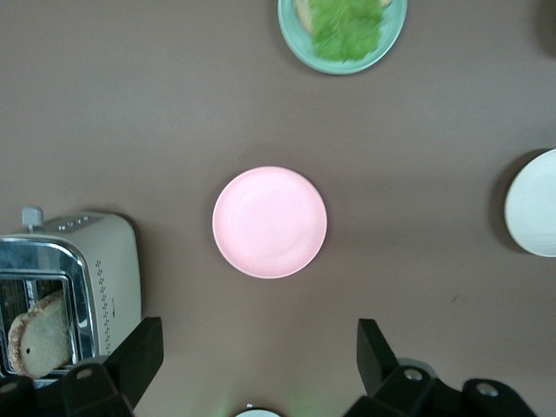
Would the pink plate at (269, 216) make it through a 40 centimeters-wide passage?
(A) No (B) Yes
B
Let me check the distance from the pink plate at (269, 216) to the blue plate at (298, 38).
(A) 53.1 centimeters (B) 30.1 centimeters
B
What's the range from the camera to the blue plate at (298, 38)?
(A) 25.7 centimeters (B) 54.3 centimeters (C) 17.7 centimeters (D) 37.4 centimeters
B
